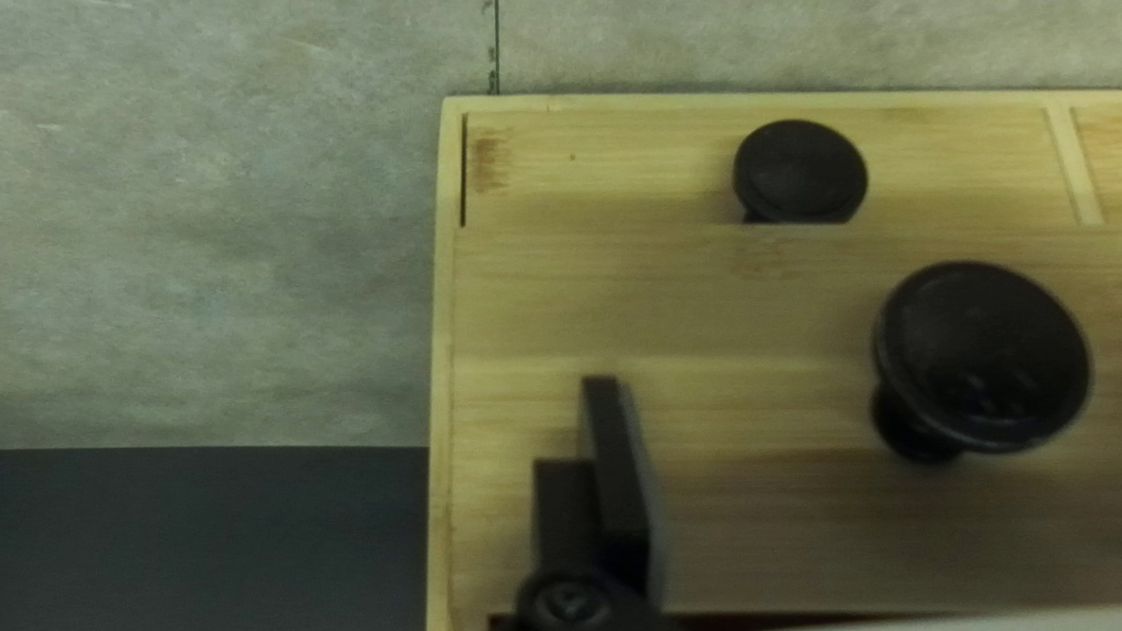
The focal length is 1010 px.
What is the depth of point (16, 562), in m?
0.518
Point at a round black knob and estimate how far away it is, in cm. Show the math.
Pixel: (798, 164)
Edge pixels: (733, 171), (866, 171)
Apparent size = 866 - 733 = 133 px
Real size ≈ 3.0 cm
Depth = focal length × real size / apparent size = 1010 × 3.0 / 133 = 22.8 cm
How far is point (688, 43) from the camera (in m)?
0.260
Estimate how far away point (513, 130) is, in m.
0.268
